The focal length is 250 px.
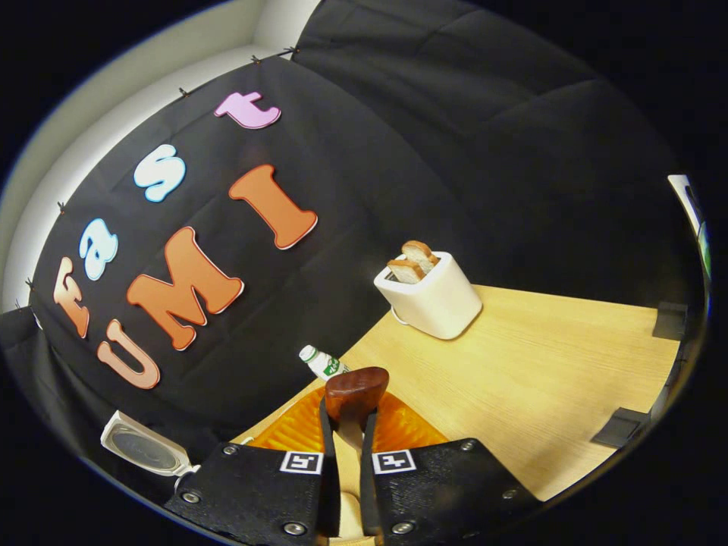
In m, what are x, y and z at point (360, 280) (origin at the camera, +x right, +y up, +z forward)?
(-0.011, -0.027, 0.807)

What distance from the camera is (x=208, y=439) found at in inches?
26.57

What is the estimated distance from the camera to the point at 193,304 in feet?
2.061

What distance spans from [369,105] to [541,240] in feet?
2.832

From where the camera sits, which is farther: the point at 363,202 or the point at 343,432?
the point at 363,202

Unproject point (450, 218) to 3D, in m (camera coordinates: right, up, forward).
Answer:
(0.341, 0.241, 0.895)

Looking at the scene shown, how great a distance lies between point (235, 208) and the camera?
0.656 m

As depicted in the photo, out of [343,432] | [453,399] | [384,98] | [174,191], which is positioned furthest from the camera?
[384,98]

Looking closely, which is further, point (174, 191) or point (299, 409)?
point (174, 191)

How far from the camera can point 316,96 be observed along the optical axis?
0.690 m

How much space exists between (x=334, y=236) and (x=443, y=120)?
591 mm

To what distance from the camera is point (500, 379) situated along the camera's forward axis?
11.75 inches

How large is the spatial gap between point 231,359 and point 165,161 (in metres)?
0.829

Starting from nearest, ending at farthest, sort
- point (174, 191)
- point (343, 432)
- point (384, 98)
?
point (343, 432), point (174, 191), point (384, 98)

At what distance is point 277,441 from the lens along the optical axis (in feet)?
0.221

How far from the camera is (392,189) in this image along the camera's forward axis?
81.4 cm

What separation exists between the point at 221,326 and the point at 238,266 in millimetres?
232

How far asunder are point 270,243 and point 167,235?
36.2cm

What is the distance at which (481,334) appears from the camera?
1.339 ft

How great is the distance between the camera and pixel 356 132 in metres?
0.753

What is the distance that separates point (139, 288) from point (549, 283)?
1.511 metres

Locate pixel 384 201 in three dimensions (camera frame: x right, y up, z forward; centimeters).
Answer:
(7.5, 28.1, 80.9)
